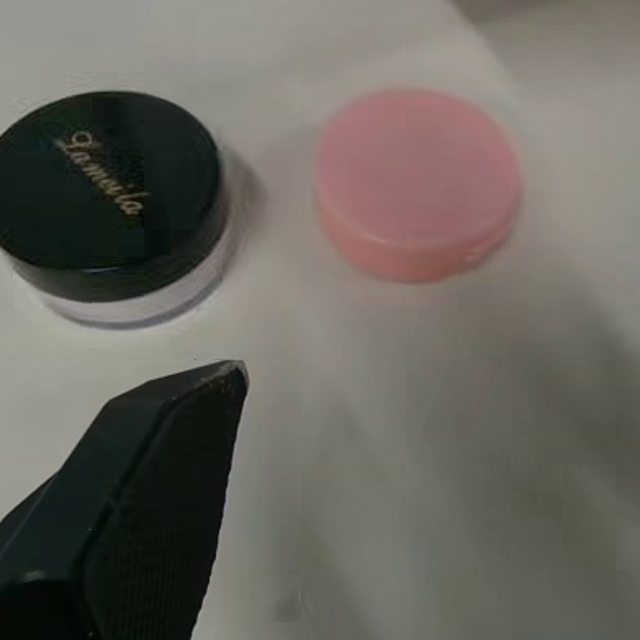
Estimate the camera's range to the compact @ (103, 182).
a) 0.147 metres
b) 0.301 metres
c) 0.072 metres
a
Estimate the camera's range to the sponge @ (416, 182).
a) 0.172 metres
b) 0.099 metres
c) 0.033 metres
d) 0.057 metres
a
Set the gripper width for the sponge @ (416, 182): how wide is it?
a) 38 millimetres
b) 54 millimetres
b
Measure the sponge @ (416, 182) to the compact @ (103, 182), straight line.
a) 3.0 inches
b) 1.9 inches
a
